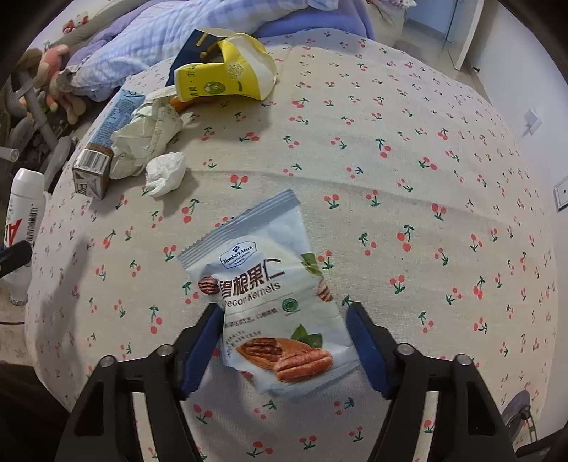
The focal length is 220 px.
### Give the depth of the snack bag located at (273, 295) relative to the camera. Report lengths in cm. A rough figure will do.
10 cm from the camera.

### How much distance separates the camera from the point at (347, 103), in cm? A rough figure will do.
Somewhere near 16 cm.

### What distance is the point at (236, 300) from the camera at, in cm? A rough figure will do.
10 cm.

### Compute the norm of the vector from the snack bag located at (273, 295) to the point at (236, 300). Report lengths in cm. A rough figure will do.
About 2 cm, straight-line.

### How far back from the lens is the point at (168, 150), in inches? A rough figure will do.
Somewhere near 6 in.

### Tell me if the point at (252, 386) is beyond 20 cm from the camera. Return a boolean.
false

